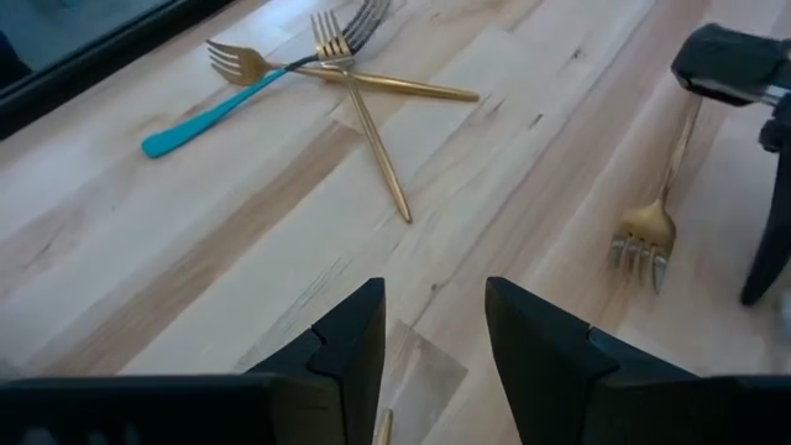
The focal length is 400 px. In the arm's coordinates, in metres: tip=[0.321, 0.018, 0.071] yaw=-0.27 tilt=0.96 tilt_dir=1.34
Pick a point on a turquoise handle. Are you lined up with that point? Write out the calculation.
Turquoise handle: at (166, 141)
Going straight down, the gripper lands at: (434, 375)
Gap right in the picture ≈ -0.177 m
Gap up in the picture ≈ 0.157 m
Picture right, in the arm's axes = (cos(yaw), sin(yaw)) = (cos(-0.27), sin(-0.27)) = (0.964, -0.267)
Picture up, in the arm's axes = (-sin(yaw), cos(yaw)) = (0.267, 0.964)
Move = gap right · picture right + gap up · picture up = -0.177 · (0.964, -0.267) + 0.157 · (0.267, 0.964) = (-0.129, 0.199) m
Target = tip + move = (0.321, 0.018) + (-0.129, 0.199) = (0.192, 0.217) m
Length of the move = √((-0.129)² + 0.199²) = 0.237 m
Lined up (within 0.02 m)? 0.237 ≥ 0.02, so no
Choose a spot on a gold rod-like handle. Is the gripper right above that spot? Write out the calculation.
Gold rod-like handle: at (366, 119)
Going straight down, the gripper lands at: (434, 375)
Gap right in the picture ≈ -0.038 m
Gap up in the picture ≈ 0.163 m
Picture right, in the arm's axes = (cos(yaw), sin(yaw)) = (cos(-0.27), sin(-0.27)) = (0.964, -0.267)
Picture up, in the arm's axes = (-sin(yaw), cos(yaw)) = (0.267, 0.964)
Move = gap right · picture right + gap up · picture up = -0.038 · (0.964, -0.267) + 0.163 · (0.267, 0.964) = (0.007, 0.167) m
Target = tip + move = (0.321, 0.018) + (0.007, 0.167) = (0.328, 0.185) m
Length of the move = √(0.007² + 0.167²) = 0.167 m
Lined up (within 0.02 m)? 0.167 ≥ 0.02, so no
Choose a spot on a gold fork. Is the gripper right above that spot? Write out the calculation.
Gold fork: at (644, 239)
Going straight down, the gripper lands at: (434, 375)
Gap right in the picture ≈ 0.110 m
Gap up in the picture ≈ 0.065 m
Picture right, in the arm's axes = (cos(yaw), sin(yaw)) = (cos(-0.27), sin(-0.27)) = (0.964, -0.267)
Picture up, in the arm's axes = (-sin(yaw), cos(yaw)) = (0.267, 0.964)
Move = gap right · picture right + gap up · picture up = 0.110 · (0.964, -0.267) + 0.065 · (0.267, 0.964) = (0.123, 0.033) m
Target = tip + move = (0.321, 0.018) + (0.123, 0.033) = (0.444, 0.051) m
Length of the move = √(0.123² + 0.033²) = 0.127 m
Lined up (within 0.02 m)? 0.127 ≥ 0.02, so no
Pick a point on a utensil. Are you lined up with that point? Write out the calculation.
Utensil: at (240, 63)
Going straight down, the gripper lands at: (434, 375)
Gap right in the picture ≈ -0.134 m
Gap up in the picture ≈ 0.222 m
Picture right, in the arm's axes = (cos(yaw), sin(yaw)) = (cos(-0.27), sin(-0.27)) = (0.964, -0.267)
Picture up, in the arm's axes = (-sin(yaw), cos(yaw)) = (0.267, 0.964)
Move = gap right · picture right + gap up · picture up = -0.134 · (0.964, -0.267) + 0.222 · (0.267, 0.964) = (-0.070, 0.250) m
Target = tip + move = (0.321, 0.018) + (-0.070, 0.250) = (0.251, 0.268) m
Length of the move = √((-0.070)² + 0.250²) = 0.260 m
Lined up (within 0.02 m)? 0.260 ≥ 0.02, so no
